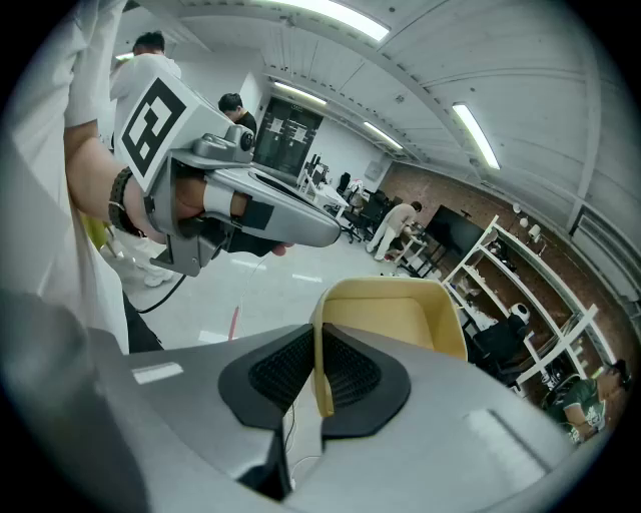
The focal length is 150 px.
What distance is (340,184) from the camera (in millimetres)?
5297

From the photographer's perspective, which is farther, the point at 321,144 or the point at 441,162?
the point at 321,144

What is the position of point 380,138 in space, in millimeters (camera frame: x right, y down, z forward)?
(1897, -3652, 3997)

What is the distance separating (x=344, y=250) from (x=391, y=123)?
11.021 feet

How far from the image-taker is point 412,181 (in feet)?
13.162

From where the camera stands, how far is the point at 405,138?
314.9 cm

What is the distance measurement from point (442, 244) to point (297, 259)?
2.787 m

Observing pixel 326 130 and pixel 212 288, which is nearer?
pixel 212 288

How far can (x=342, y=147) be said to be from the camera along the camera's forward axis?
4.706m

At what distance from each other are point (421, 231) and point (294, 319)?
3360 millimetres

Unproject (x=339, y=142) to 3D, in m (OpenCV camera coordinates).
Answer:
(0.635, -3.847, 4.601)

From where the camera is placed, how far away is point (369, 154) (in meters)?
4.937

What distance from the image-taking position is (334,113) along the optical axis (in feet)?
12.117

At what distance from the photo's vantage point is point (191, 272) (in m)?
0.121

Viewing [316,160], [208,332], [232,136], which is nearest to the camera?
[232,136]

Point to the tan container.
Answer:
(401, 320)

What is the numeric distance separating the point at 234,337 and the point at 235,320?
13.7 cm

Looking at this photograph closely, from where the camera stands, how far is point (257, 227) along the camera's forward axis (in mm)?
109
